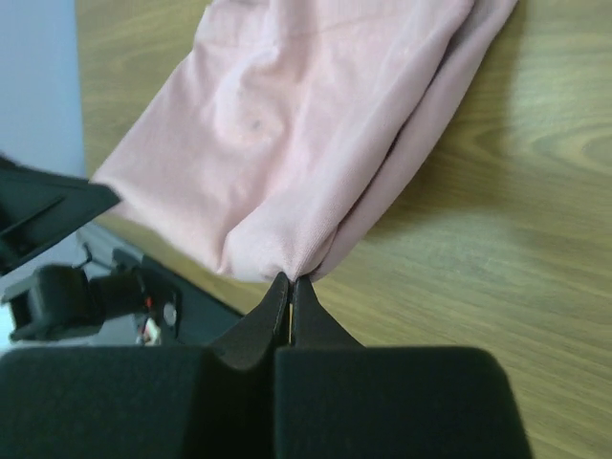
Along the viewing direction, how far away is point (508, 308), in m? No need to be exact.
about 0.21 meters
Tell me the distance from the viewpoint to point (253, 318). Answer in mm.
about 98 millimeters
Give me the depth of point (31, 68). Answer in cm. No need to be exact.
about 60 centimeters
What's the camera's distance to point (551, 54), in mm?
about 176 millimeters
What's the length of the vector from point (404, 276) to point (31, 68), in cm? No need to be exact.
about 69 centimeters
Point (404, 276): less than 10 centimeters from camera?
no
